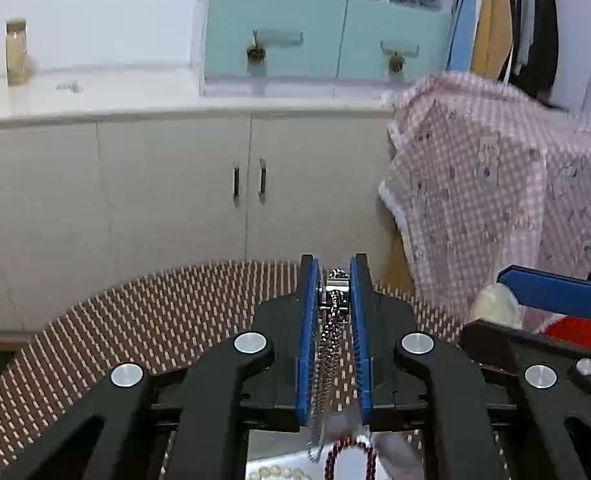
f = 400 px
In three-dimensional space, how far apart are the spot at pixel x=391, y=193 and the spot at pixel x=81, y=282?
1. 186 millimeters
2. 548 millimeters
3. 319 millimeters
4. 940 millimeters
4.

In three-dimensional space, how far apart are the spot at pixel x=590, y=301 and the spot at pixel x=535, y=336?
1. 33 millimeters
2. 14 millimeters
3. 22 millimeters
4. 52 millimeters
4.

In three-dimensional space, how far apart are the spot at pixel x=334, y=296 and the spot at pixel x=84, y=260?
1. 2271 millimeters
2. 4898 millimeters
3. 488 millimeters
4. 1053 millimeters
4.

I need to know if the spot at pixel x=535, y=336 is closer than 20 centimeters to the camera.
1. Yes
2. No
1.

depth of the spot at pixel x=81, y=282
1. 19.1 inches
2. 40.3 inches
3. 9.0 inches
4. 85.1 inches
2.

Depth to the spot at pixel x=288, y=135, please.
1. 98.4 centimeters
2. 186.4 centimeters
1.

